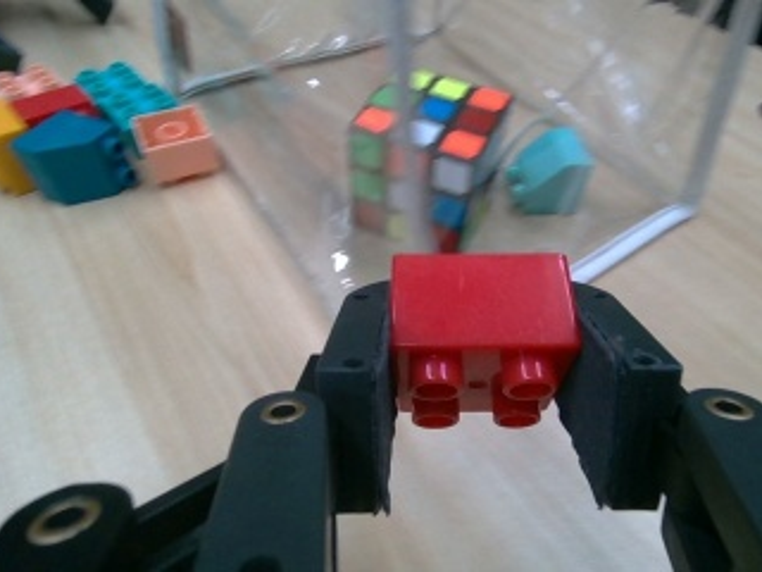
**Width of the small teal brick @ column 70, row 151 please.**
around 4.1 centimeters

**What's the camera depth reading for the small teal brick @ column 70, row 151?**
around 23.0 centimeters

